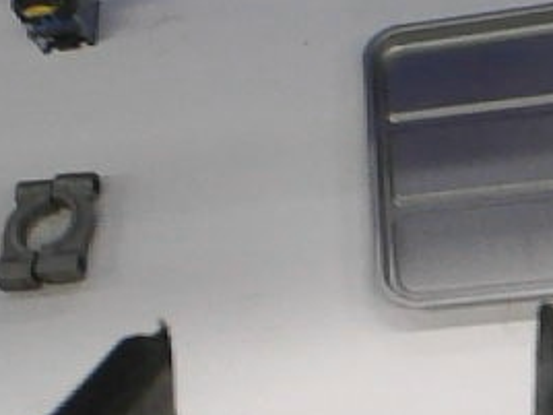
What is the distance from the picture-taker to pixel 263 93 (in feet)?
1.60

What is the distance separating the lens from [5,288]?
18.11 inches

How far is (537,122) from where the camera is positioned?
1.433ft

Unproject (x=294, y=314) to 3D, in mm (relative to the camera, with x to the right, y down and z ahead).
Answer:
(7, 44, 423)

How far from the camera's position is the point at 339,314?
41.8 cm

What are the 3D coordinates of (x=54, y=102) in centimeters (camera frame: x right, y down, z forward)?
(-11.1, -5.3, 51.6)

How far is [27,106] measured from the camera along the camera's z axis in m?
0.52

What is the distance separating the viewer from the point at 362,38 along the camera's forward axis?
0.49 metres

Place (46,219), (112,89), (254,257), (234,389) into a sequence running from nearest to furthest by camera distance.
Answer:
(234,389) → (254,257) → (46,219) → (112,89)

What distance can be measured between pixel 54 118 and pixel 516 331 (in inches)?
9.88

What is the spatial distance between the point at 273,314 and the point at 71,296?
0.305 ft

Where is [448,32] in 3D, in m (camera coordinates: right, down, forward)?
(0.081, -0.082, 0.470)

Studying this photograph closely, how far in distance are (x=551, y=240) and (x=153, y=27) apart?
237mm

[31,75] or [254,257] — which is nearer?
[254,257]

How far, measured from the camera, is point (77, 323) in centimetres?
44.7

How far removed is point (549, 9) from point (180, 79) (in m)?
0.18

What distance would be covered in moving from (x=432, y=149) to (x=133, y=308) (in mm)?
146

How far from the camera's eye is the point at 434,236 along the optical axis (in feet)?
1.38

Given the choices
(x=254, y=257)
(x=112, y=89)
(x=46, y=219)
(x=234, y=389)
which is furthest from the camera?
(x=112, y=89)

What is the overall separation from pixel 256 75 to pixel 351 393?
16.9 centimetres

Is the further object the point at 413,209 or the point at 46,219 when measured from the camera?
the point at 46,219

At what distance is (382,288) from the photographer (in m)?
0.41

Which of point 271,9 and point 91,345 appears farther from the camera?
point 271,9
